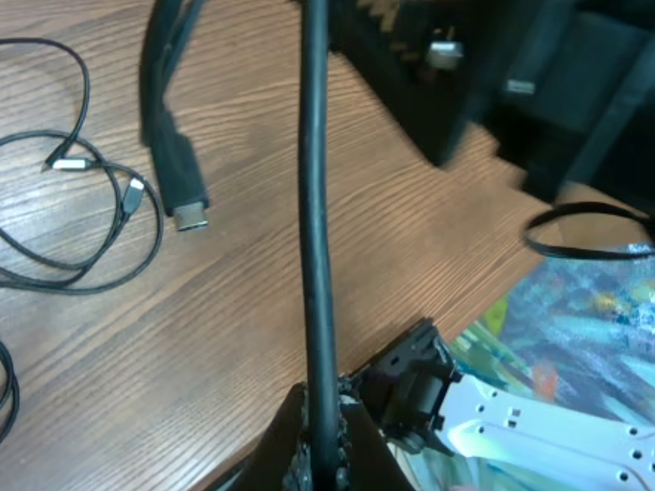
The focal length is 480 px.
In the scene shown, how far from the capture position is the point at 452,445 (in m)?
0.419

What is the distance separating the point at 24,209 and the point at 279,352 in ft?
0.970

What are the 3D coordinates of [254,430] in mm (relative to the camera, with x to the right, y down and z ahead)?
(-79, 202, 530)

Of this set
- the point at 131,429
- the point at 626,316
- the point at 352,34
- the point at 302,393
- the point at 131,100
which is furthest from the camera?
the point at 626,316

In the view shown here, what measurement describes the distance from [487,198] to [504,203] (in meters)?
0.044

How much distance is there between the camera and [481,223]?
787mm

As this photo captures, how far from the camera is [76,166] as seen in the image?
18.06 inches

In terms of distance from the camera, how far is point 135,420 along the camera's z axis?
46.4 centimetres

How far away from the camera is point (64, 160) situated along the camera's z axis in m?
0.454

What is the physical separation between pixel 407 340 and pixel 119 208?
0.385 meters

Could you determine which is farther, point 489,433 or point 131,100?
point 131,100

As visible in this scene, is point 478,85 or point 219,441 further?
point 219,441

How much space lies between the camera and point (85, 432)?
1.445 feet

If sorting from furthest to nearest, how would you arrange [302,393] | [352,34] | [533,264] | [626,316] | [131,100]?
[626,316] → [533,264] → [131,100] → [352,34] → [302,393]

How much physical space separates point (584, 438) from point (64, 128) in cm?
52.4

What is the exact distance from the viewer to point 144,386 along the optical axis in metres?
0.473

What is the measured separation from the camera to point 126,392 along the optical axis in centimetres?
46.3

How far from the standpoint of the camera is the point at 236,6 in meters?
0.582

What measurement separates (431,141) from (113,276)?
42.7cm

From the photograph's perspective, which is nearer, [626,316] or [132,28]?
[132,28]

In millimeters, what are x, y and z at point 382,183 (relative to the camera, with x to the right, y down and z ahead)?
(77, -88, 677)

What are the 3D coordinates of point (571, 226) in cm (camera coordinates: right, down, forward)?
(45.9, -3.7, 90.4)

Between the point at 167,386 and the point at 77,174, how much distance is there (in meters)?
0.226
